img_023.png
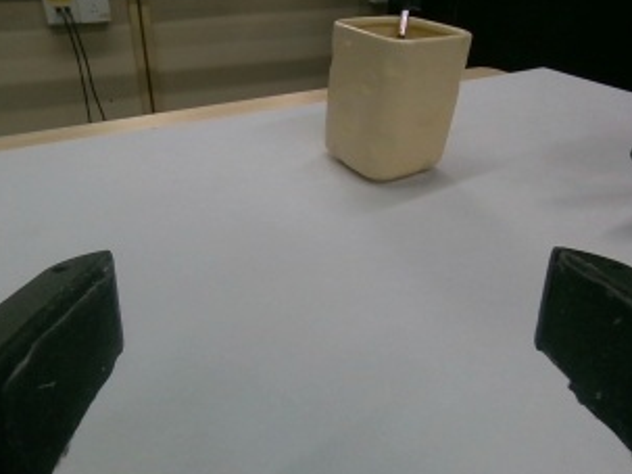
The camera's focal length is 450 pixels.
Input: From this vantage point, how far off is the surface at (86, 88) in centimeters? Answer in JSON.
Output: {"estimate_cm": 130.5}
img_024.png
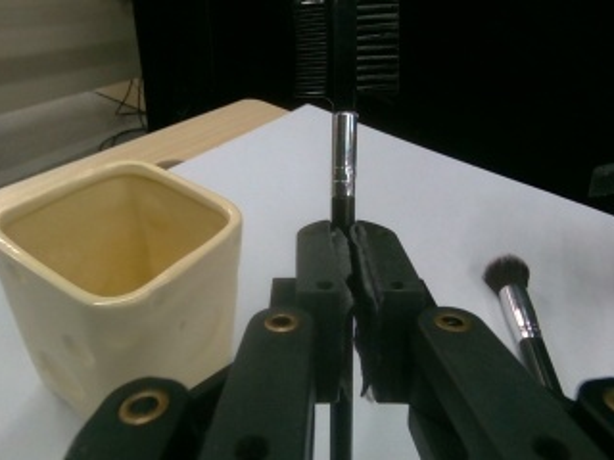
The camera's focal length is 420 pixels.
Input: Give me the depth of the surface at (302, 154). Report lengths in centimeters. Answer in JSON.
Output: {"estimate_cm": 48.2}
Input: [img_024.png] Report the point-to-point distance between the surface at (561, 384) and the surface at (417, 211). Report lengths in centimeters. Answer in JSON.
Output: {"estimate_cm": 19.8}
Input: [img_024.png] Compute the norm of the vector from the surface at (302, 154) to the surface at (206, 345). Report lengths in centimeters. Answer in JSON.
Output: {"estimate_cm": 31.8}
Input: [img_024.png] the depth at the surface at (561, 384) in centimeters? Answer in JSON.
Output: {"estimate_cm": 28.0}
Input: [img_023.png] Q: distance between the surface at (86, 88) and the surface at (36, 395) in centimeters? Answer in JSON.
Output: {"estimate_cm": 147.8}
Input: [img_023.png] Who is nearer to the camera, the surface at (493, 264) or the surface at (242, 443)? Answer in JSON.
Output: {"estimate": "surface at (242, 443)"}
